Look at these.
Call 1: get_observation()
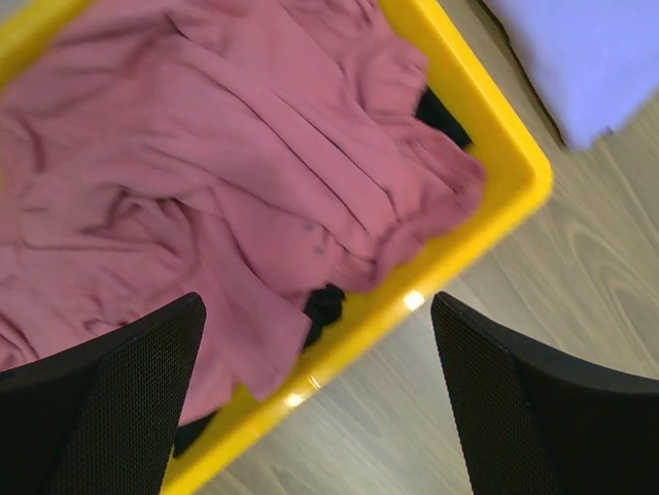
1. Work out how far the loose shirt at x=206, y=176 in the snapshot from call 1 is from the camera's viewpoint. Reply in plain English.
Looks like 20.0 cm.
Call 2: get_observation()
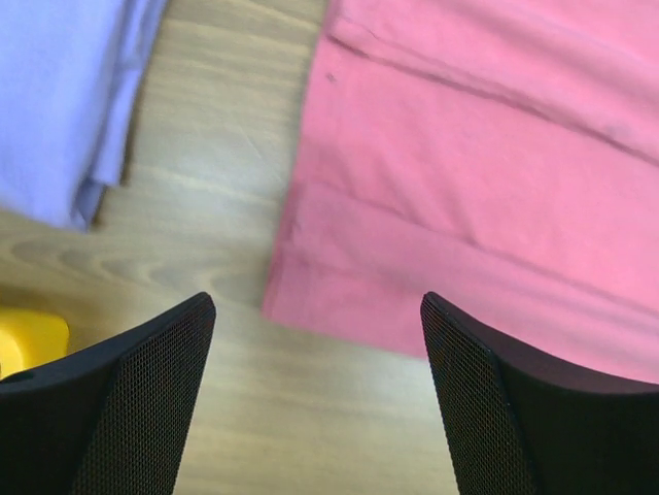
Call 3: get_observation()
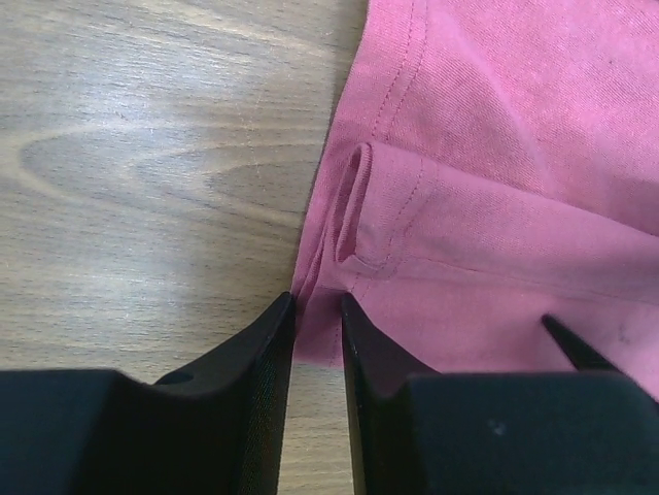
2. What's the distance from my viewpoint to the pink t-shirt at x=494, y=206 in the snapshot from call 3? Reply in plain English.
Roughly 15.3 cm.
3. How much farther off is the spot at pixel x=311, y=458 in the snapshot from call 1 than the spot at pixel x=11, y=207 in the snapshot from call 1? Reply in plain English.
Around 7.4 cm, I think.
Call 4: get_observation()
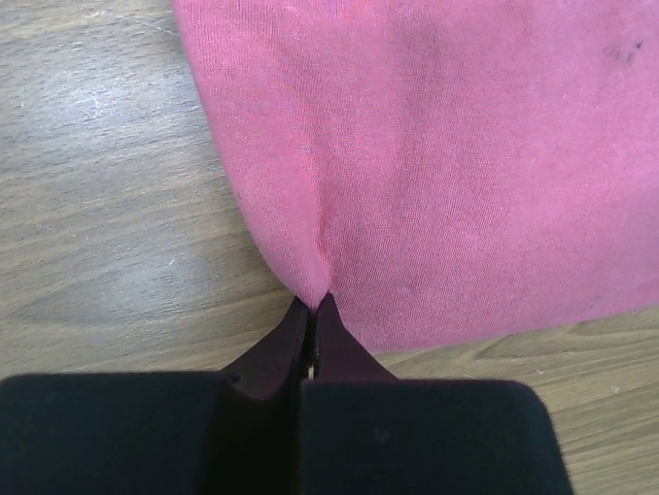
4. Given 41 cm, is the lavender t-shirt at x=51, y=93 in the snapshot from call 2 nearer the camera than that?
Yes
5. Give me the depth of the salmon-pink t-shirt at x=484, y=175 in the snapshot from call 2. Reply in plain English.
It's 24.6 cm away.
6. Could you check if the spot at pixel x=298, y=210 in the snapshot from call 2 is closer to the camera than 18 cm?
No
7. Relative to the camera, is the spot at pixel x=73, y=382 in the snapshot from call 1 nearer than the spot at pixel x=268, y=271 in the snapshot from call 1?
Yes
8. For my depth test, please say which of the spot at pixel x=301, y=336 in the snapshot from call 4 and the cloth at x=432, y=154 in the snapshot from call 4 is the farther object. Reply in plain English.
Looks like the cloth at x=432, y=154 in the snapshot from call 4.
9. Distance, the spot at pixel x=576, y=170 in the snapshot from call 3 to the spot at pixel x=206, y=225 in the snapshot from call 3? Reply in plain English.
Around 14.5 cm, point to point.
